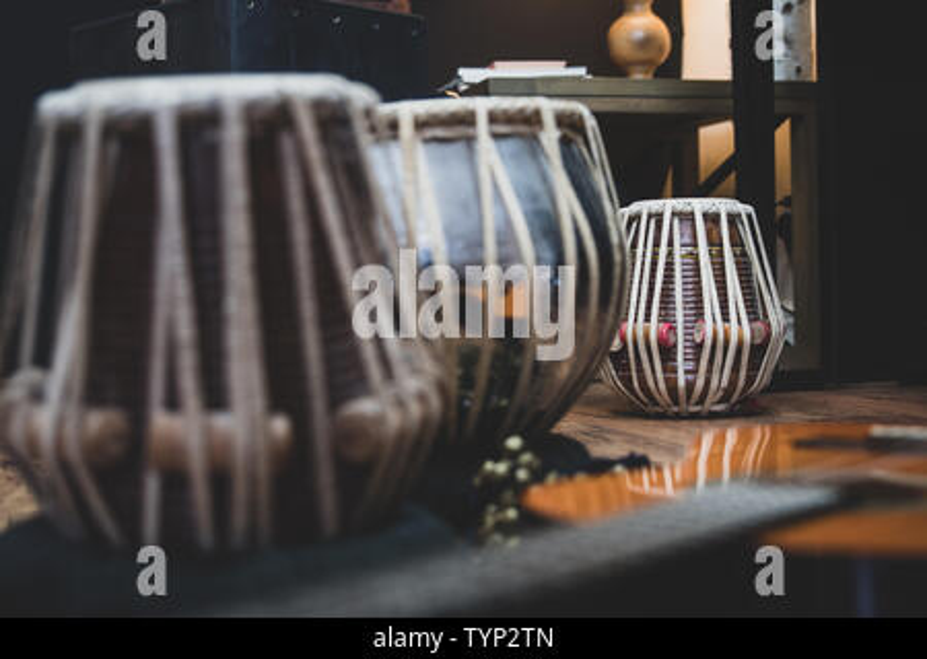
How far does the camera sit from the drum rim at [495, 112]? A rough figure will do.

approximately 45 in

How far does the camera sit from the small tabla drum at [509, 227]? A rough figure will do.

approximately 45 in

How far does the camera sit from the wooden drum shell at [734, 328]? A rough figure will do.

approximately 64 in

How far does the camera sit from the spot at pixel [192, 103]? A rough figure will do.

approximately 34 in

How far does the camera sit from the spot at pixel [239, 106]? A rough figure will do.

approximately 34 in

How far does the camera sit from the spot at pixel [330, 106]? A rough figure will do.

approximately 35 in

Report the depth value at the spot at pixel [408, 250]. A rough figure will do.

approximately 44 in

